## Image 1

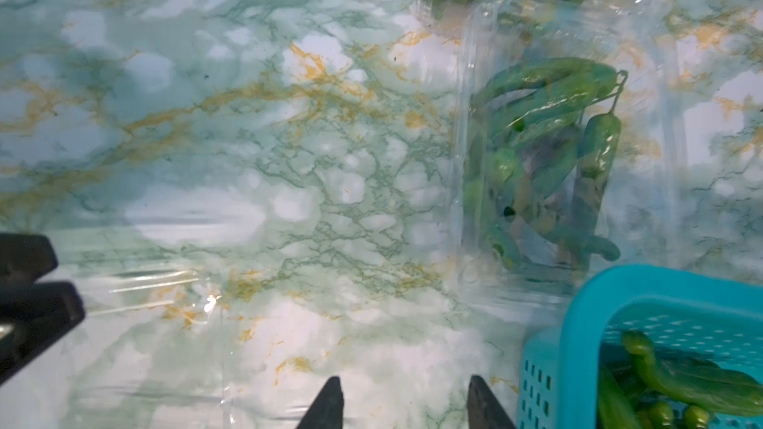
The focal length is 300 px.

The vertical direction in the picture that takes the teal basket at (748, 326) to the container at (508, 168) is up.
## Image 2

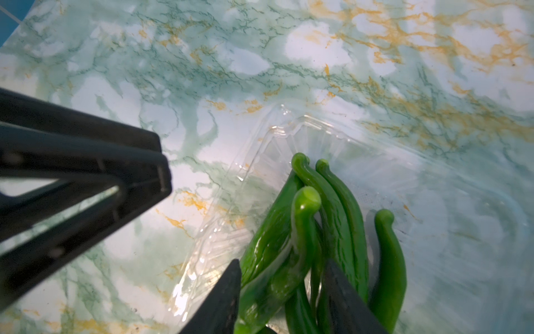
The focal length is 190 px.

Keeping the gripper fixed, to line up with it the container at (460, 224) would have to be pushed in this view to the left.
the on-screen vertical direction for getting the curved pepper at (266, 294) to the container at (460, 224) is up
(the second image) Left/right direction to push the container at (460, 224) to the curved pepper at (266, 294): left.
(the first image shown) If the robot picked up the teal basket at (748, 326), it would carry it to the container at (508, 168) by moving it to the left in the frame.
